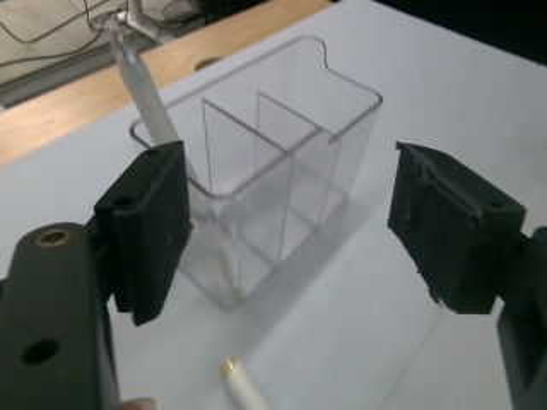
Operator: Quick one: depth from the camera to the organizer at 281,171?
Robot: Around 0.157 m.
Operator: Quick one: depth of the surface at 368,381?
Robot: Around 0.194 m.
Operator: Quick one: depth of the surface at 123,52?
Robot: Around 0.140 m.
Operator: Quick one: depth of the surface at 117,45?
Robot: Around 0.140 m.
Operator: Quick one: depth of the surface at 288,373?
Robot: Around 0.194 m.
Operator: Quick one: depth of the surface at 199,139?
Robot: Around 0.195 m.
